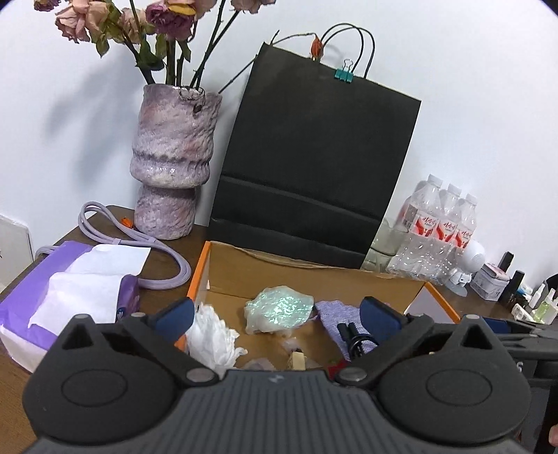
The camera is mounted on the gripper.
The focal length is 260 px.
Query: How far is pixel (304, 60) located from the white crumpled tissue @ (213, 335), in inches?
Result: I get 13.9 in.
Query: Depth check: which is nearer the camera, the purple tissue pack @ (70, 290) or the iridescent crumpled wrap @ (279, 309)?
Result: The purple tissue pack, by the look of it.
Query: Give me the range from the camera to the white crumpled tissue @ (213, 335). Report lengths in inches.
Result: About 7.0 in.
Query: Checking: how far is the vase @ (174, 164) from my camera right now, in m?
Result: Close to 0.342 m.
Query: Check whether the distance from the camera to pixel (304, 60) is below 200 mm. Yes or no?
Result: No.
